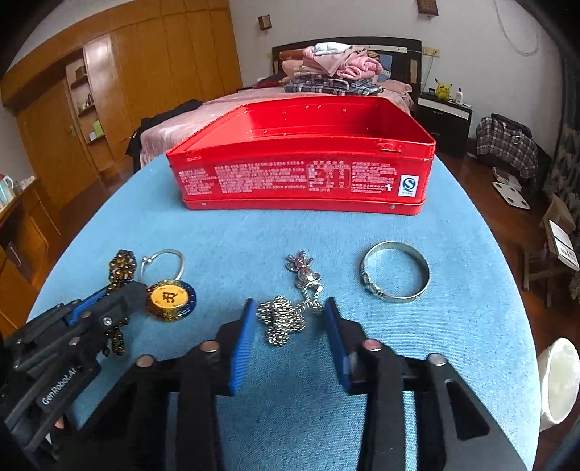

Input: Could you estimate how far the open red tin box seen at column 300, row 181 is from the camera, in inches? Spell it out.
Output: Seven inches
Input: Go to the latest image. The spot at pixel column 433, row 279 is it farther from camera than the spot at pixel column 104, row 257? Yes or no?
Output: No
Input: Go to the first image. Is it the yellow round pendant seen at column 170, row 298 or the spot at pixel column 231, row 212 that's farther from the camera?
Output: The spot at pixel column 231, row 212
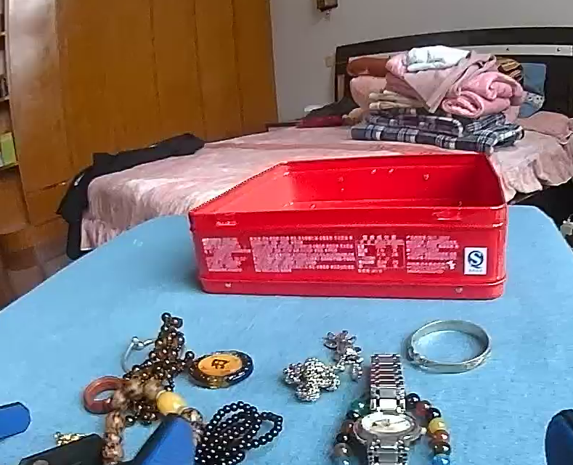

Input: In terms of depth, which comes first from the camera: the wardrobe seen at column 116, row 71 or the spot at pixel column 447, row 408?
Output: The spot at pixel column 447, row 408
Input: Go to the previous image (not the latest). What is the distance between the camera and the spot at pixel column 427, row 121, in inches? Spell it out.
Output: Fifty-three inches
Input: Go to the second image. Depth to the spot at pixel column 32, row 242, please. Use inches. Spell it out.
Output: One hundred thirteen inches
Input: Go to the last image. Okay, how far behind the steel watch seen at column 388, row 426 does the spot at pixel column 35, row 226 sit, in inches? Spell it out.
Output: One hundred six inches
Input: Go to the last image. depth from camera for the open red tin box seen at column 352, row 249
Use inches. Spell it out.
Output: Twelve inches
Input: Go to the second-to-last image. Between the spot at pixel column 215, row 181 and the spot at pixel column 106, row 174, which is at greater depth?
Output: The spot at pixel column 106, row 174
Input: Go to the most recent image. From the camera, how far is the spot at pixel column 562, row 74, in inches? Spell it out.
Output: Seventy-six inches
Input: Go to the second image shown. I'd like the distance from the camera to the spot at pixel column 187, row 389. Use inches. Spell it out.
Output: Nine inches
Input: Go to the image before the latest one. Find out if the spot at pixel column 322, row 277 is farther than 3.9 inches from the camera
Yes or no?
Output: Yes
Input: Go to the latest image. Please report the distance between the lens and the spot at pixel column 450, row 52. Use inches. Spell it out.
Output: Fifty-five inches
